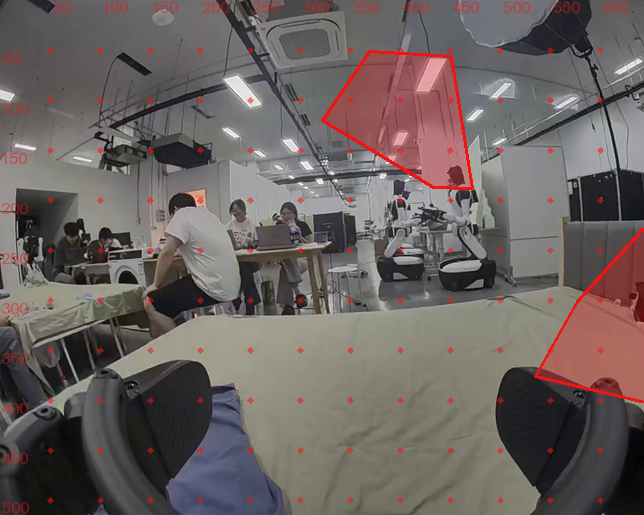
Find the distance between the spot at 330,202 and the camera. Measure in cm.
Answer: In this image, the depth of the spot at 330,202 is roughly 892 centimetres.
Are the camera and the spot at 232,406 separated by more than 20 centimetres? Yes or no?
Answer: Yes.
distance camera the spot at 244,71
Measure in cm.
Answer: The spot at 244,71 is at a depth of 493 centimetres.
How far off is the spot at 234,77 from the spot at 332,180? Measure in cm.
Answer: The estimated distance from the spot at 234,77 to the spot at 332,180 is 558 centimetres.
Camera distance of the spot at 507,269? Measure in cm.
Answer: The camera depth at the spot at 507,269 is 285 centimetres.
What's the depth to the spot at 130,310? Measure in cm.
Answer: The depth of the spot at 130,310 is 160 centimetres.
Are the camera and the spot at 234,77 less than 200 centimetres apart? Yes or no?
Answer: No.
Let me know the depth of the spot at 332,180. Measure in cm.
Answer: The range from the camera to the spot at 332,180 is 865 centimetres.
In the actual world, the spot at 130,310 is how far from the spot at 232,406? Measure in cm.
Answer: The vector from the spot at 130,310 to the spot at 232,406 has a length of 161 centimetres.
